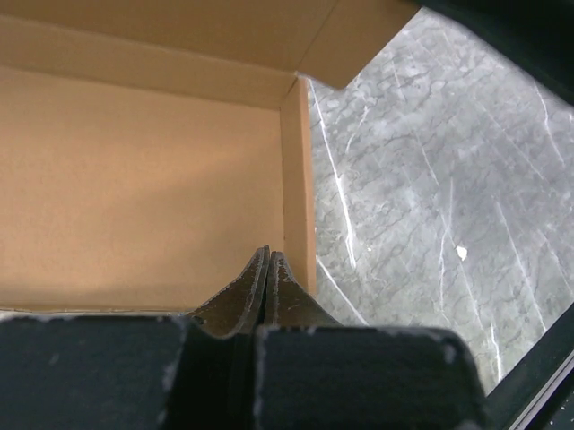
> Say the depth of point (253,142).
Around 8.6 inches.
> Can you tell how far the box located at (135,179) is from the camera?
It's about 7.5 inches away.
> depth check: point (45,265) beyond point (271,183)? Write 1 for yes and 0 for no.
0
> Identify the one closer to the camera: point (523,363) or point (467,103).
Point (523,363).
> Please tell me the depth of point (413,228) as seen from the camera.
It's roughly 8.9 inches from the lens.
